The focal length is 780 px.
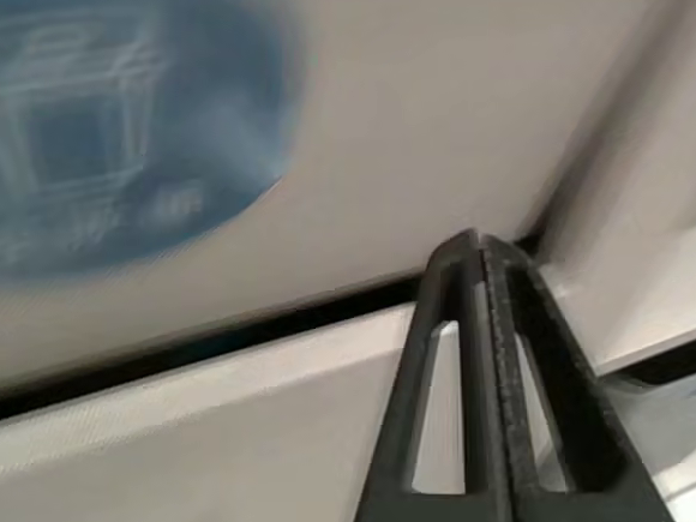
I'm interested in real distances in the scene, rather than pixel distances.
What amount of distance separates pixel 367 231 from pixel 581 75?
7.6 centimetres

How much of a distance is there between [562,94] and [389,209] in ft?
0.194

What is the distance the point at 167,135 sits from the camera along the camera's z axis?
16.9 centimetres

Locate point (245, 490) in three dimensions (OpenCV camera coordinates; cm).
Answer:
(-3.9, 8.9, 30.4)

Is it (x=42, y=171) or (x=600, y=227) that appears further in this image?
(x=600, y=227)

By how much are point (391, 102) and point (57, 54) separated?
78mm

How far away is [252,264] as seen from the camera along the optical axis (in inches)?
8.87

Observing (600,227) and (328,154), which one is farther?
(600,227)

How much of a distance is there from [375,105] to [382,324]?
103 millimetres

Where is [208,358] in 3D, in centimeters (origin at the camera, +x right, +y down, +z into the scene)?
(-4.5, 3.2, 25.8)

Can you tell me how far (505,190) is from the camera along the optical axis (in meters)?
0.248

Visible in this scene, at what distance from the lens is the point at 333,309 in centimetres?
26.9

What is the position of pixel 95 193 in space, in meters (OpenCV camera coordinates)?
(-0.054, -0.014, 0.175)

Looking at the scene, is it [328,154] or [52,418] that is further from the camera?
[52,418]

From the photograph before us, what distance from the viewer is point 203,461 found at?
0.275 meters

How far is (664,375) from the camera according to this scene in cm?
53.0

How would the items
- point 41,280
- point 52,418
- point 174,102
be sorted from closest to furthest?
point 174,102
point 41,280
point 52,418

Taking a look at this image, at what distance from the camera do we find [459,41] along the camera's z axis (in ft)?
0.593

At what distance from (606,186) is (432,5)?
11.3 centimetres

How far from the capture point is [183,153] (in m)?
0.175

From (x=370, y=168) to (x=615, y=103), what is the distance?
0.261ft

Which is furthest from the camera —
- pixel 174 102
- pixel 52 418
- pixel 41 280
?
pixel 52 418

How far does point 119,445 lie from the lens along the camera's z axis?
24.8 centimetres
